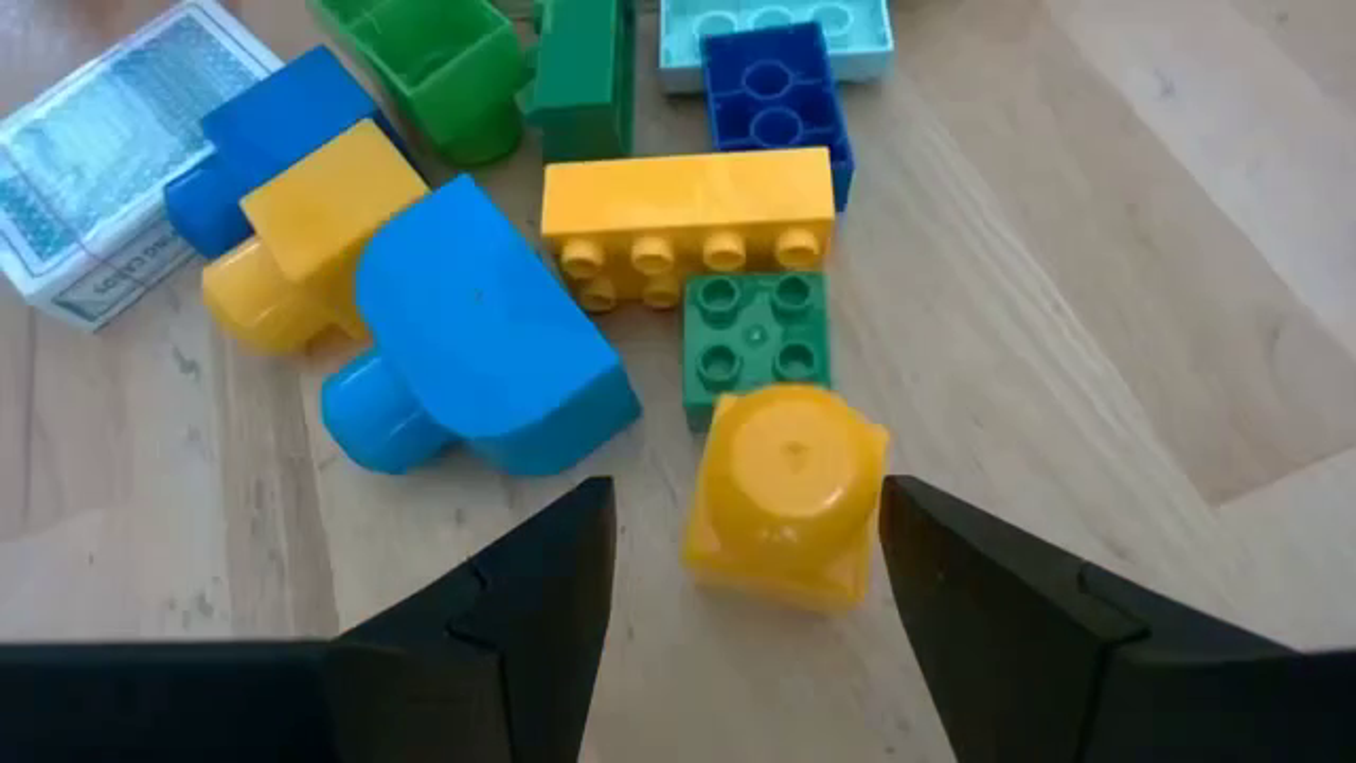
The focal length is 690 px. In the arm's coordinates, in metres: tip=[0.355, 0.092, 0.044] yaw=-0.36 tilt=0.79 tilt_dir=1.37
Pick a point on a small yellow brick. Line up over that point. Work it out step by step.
Small yellow brick: at (789, 486)
Going straight down, the gripper lands at: (747, 501)
Offset right in the image: about 0.007 m
Offset up in the image: about -0.001 m
Image right, in the arm's axes = (cos(yaw), sin(yaw)) = (cos(-0.36), sin(-0.36)) = (0.936, -0.352)
Image up, in the arm's axes = (-sin(yaw), cos(yaw)) = (0.352, 0.936)
Move = offset right * image right + offset up * image up = 0.007 * (0.936, -0.352) + (-0.001) * (0.352, 0.936) = (0.006, -0.003) m
New position = tip + move = (0.355, 0.092) + (0.006, -0.003) = (0.361, 0.089) m
Length of the move = sqrt(0.006^2 + (-0.003)^2) = 0.007 m
Already lined up (within 0.02 m)? 0.007 < 0.02, so yes
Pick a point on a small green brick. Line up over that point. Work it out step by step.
Small green brick: at (755, 331)
Going straight down, the gripper lands at: (747, 501)
Offset right in the image: about 0.002 m
Offset up in the image: about 0.043 m
Image right, in the arm's axes = (cos(yaw), sin(yaw)) = (cos(-0.36), sin(-0.36)) = (0.936, -0.352)
Image up, in the arm's axes = (-sin(yaw), cos(yaw)) = (0.352, 0.936)
Move = offset right * image right + offset up * image up = 0.002 * (0.936, -0.352) + 0.043 * (0.352, 0.936) = (0.017, 0.040) m
New position = tip + move = (0.355, 0.092) + (0.017, 0.040) = (0.372, 0.132) m
Length of the move = sqrt(0.017^2 + 0.040^2) = 0.043 m
Already lined up (within 0.02 m)? 0.043 >= 0.02, so no
